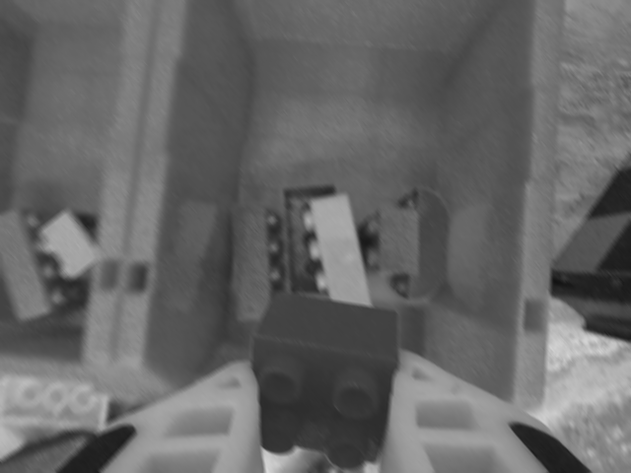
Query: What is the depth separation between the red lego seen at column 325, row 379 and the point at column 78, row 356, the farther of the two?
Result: 12.1 centimetres
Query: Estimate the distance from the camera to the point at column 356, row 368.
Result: 8.1 centimetres
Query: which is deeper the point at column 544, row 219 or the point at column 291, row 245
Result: the point at column 291, row 245
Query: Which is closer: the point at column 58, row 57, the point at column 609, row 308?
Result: the point at column 609, row 308
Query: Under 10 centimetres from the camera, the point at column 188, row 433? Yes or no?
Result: yes
